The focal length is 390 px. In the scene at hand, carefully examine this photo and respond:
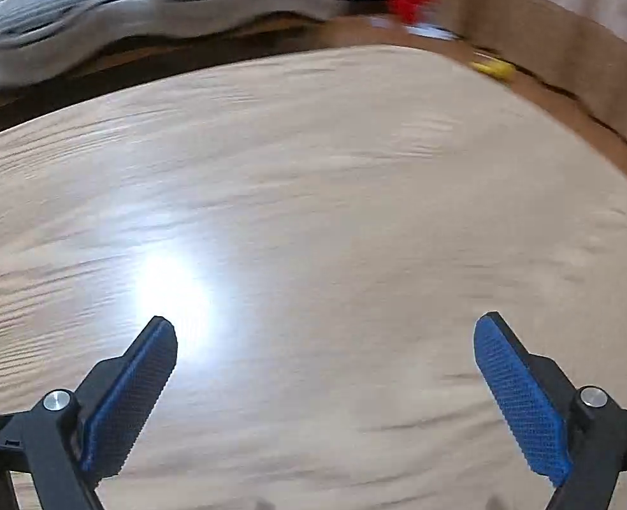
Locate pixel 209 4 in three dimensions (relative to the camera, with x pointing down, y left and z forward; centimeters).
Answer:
(-60.2, 26.1, 78.7)

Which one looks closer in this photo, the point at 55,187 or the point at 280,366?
the point at 280,366

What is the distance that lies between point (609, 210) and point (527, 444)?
1.045 ft

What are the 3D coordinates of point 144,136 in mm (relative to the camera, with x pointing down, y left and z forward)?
(-97, 144, 299)

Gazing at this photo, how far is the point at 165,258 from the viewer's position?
0.22 m

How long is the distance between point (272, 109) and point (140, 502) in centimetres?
31.8

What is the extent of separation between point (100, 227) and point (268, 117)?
174 mm

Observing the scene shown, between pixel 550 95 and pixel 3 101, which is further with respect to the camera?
pixel 550 95

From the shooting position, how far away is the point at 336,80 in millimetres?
386

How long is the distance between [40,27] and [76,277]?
0.78 m

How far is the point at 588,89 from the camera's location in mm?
1350

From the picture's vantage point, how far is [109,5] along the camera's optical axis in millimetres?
656

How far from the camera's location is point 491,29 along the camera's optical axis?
1626mm

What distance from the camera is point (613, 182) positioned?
31.6 cm

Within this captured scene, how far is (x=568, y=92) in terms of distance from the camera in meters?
1.49

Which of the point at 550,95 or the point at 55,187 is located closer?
the point at 55,187

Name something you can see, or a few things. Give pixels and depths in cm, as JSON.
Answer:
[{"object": "wooden table", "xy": [320, 193], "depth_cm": 26.8}]

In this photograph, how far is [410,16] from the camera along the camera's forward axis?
6.205ft
